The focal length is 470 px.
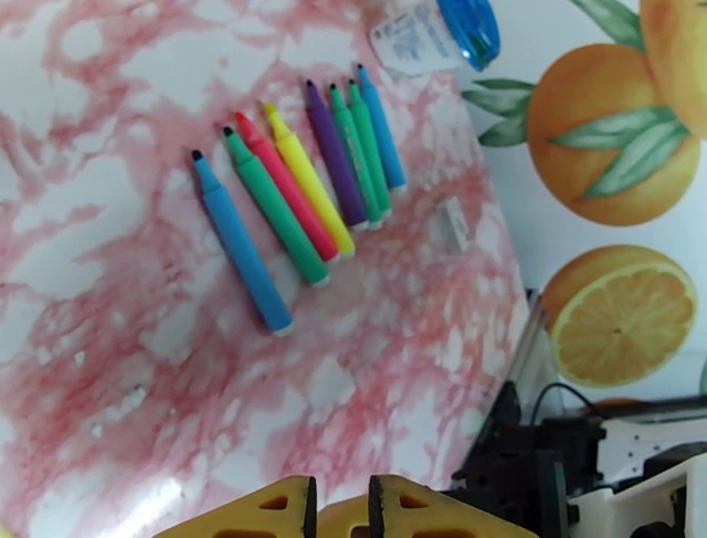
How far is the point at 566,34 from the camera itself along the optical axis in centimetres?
52.2

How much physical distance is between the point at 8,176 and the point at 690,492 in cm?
26.6

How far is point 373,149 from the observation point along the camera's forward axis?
0.378 m

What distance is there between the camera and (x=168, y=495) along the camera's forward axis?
0.217m

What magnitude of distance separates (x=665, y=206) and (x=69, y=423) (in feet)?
2.328

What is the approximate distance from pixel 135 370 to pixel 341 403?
16.3 centimetres

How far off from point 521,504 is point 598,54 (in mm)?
592

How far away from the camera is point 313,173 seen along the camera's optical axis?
320 millimetres

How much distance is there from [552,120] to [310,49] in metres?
0.399

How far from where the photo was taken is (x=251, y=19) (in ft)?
1.004

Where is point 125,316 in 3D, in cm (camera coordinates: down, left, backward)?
(2.4, 11.5, -21.6)

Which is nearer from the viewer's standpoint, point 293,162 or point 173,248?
point 173,248

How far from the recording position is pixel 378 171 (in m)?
0.380

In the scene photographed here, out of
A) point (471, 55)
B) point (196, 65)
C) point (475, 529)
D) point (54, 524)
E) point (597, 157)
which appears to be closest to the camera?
point (475, 529)

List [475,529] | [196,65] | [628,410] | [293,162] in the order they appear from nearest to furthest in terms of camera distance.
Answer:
[475,529] → [196,65] → [293,162] → [628,410]

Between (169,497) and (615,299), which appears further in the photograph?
(615,299)

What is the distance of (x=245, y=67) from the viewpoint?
29.8cm

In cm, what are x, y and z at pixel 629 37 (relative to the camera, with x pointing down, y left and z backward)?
(-30.3, -36.5, -47.3)

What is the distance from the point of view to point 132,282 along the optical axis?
0.222 meters

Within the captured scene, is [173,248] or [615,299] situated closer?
[173,248]

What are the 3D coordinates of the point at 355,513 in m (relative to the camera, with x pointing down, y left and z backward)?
(0.069, -0.001, -0.120)

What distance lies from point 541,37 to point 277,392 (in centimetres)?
55.9

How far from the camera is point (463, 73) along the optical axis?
63.2 cm
